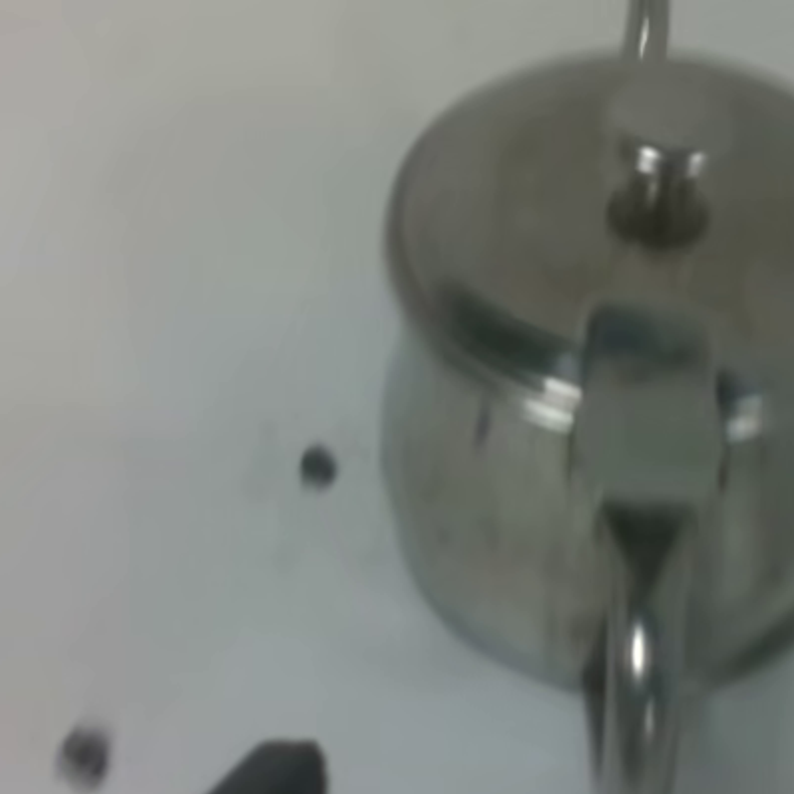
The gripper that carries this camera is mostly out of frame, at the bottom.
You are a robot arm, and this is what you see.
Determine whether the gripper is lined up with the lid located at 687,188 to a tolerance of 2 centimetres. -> Nope.
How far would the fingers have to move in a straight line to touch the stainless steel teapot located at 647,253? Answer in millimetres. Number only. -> 72
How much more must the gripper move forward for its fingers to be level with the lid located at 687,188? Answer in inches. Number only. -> 2.6
